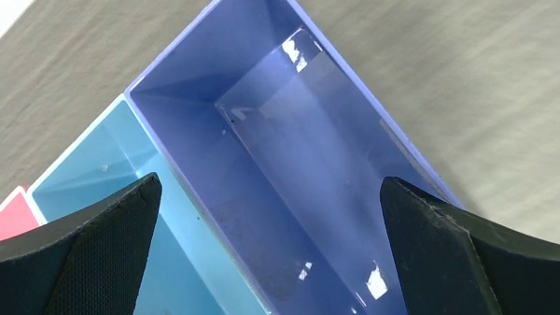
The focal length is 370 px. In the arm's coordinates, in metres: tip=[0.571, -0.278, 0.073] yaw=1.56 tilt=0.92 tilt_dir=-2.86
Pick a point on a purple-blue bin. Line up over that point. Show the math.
Purple-blue bin: at (283, 148)
Going straight down, the gripper lands at: (306, 170)
Error right in the image ≈ -0.013 m
Error up in the image ≈ 0.011 m
Image right, in the arm's axes = (cos(yaw), sin(yaw)) = (cos(1.56), sin(1.56)) = (0.011, 1.000)
Image up, in the arm's axes = (-sin(yaw), cos(yaw)) = (-1.000, 0.011)
Move = error right · image right + error up · image up = -0.013 · (0.011, 1.000) + 0.011 · (-1.000, 0.011) = (-0.011, -0.013) m
Goal = tip + move = (0.571, -0.278) + (-0.011, -0.013) = (0.560, -0.291) m
Distance to move = √((-0.011)² + (-0.013)²) = 0.017 m
Lined up already (within 0.02 m)? 0.017 < 0.02, so yes
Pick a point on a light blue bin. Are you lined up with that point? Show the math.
Light blue bin: at (198, 311)
Going straight down, the gripper lands at: (306, 170)
Error right in the image ≈ -0.058 m
Error up in the image ≈ -0.080 m
Image right, in the arm's axes = (cos(yaw), sin(yaw)) = (cos(1.56), sin(1.56)) = (0.011, 1.000)
Image up, in the arm's axes = (-sin(yaw), cos(yaw)) = (-1.000, 0.011)
Move = error right · image right + error up · image up = -0.058 · (0.011, 1.000) + (-0.080) · (-1.000, 0.011) = (0.079, -0.059) m
Goal = tip + move = (0.571, -0.278) + (0.079, -0.059) = (0.650, -0.337) m
Distance to move = √(0.079² + (-0.059)²) = 0.099 m
Lined up (within 0.02 m)? 0.099 ≥ 0.02, so no
